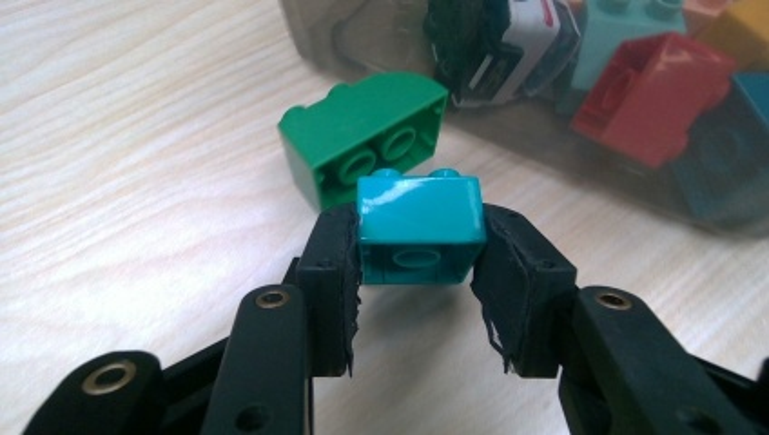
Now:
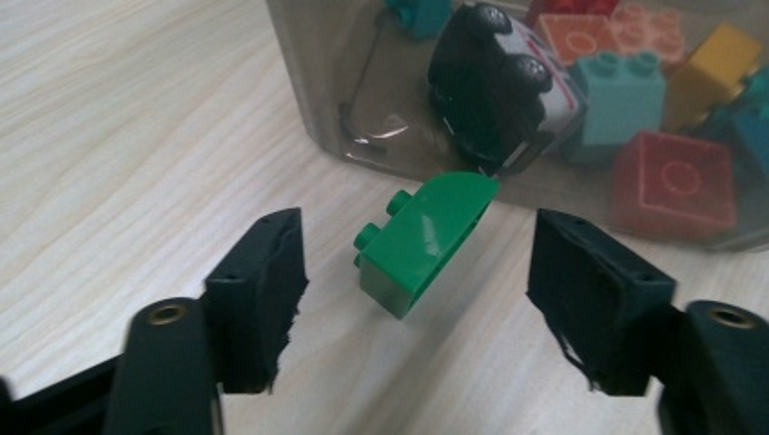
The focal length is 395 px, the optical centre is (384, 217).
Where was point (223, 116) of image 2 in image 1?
[225, 18]
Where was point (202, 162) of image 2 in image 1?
[191, 52]
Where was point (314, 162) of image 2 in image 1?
[293, 69]
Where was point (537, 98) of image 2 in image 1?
[506, 4]
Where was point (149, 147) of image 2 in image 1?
[150, 33]
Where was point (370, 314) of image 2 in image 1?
[297, 211]
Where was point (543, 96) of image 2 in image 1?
[513, 3]
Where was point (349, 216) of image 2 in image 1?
hidden
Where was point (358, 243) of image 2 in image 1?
[284, 122]
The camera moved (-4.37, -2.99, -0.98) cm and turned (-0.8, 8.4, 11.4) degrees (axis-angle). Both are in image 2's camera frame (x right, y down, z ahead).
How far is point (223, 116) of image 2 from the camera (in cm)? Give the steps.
Same point in image 1: (225, 18)
Lens distortion: small
Corrected for the turn = (225, 18) rotated by (0.8, -8.4, -11.4) degrees = (110, 39)
Parallax in x = 110 - 223 = -113 px
Pixels from centre = 110 - 384 = -274 px
Depth = (focal length × move right - pixels from centre × move ahead) / parallax = (395 × (-4.37) - (-274) × (-0.98)) / (-113) = (-1726.15 - 268.52) / (-113) = -1994.67 / (-113) = 17.7 cm
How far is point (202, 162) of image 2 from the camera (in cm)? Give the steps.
Same point in image 1: (191, 52)
Lens distortion: small
Corrected for the turn = (191, 52) rotated by (0.8, -8.4, -11.4) degrees = (78, 81)
Parallax in x = 78 - 202 = -124 px
Pixels from centre = 78 - 384 = -306 px
Depth = (focal length × move right - pixels from centre × move ahead) / parallax = (395 × (-4.37) - (-306) × (-0.98)) / (-124) = (-1726.15 - 299.88) / (-124) = -2026.03 / (-124) = 16.3 cm
